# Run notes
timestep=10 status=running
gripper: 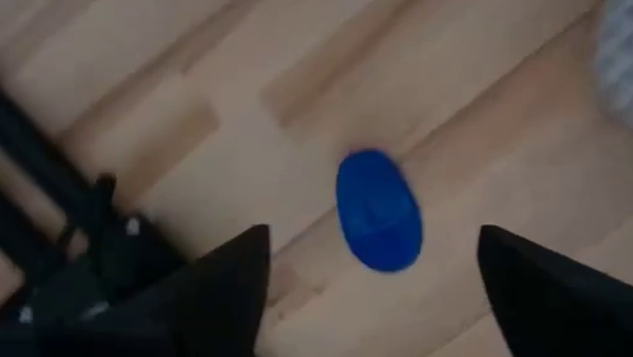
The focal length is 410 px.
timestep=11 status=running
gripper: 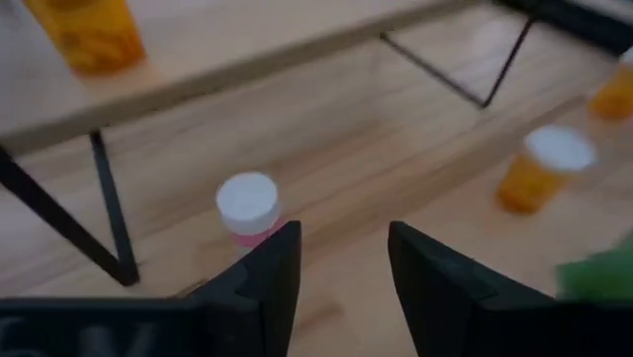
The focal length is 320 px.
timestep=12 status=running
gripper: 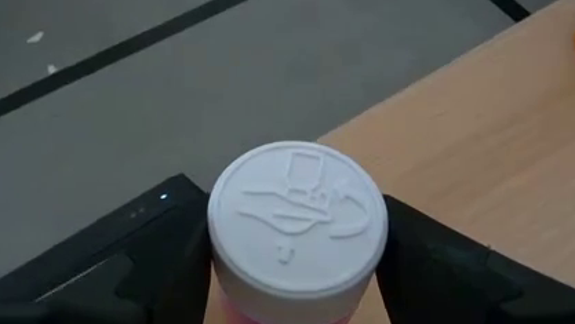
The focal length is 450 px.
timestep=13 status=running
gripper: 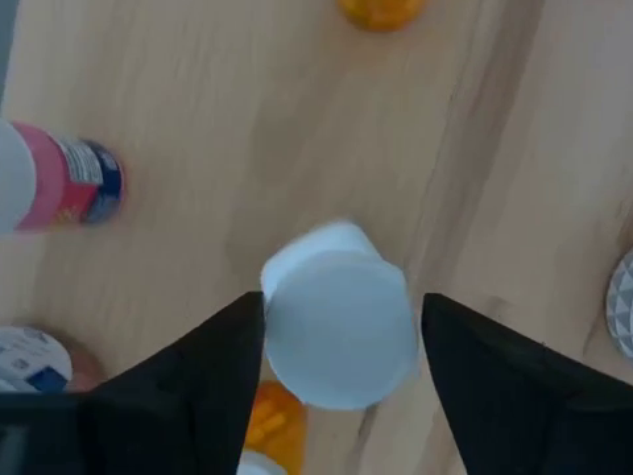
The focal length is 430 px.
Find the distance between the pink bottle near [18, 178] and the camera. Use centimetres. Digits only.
12.4
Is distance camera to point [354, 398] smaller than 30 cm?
yes
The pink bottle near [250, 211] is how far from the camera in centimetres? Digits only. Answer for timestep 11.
19.9
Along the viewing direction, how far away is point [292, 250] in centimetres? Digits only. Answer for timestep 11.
8.4
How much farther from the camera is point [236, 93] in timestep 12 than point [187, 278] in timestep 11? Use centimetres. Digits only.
114.4
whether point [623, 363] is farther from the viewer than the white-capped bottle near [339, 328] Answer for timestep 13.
yes
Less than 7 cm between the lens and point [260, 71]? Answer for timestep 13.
no
